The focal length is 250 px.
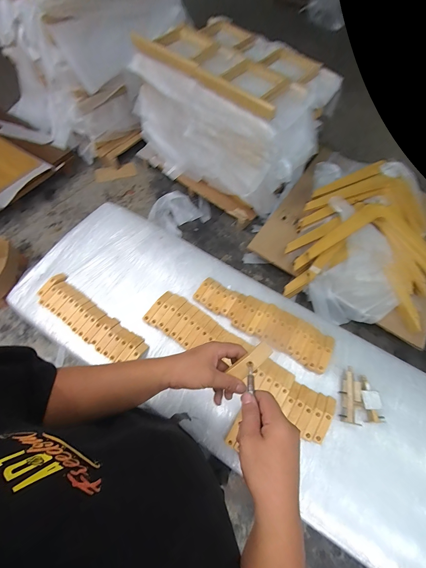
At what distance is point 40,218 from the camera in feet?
6.25

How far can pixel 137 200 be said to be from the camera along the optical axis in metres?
1.94

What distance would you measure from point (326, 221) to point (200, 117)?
979mm

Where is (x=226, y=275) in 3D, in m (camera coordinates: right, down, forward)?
(0.047, -0.029, 0.904)

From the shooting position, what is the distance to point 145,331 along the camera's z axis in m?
0.80

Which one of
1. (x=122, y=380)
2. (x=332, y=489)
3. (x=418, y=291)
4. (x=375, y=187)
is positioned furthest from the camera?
(x=375, y=187)

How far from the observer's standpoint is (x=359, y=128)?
75.38 inches

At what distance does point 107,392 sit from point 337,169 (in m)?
2.10

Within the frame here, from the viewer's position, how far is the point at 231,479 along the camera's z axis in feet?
2.14

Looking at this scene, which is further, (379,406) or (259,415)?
(379,406)

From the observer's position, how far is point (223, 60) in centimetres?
137.2

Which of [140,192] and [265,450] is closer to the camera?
[265,450]

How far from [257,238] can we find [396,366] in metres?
1.06

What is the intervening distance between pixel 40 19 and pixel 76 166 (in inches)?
34.99

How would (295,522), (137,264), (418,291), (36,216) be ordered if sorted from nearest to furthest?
(295,522) → (137,264) → (418,291) → (36,216)

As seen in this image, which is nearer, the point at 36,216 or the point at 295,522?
the point at 295,522

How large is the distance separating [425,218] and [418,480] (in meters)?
1.62

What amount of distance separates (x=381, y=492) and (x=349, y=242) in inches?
48.30

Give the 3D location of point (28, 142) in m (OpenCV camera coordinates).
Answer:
(-1.503, -1.154, 2.064)

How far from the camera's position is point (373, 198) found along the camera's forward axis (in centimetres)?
169.1

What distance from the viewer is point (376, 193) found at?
170.0cm

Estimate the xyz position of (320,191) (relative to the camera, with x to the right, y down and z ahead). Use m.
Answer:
(0.714, -0.611, 1.687)

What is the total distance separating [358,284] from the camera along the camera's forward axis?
58.94 inches
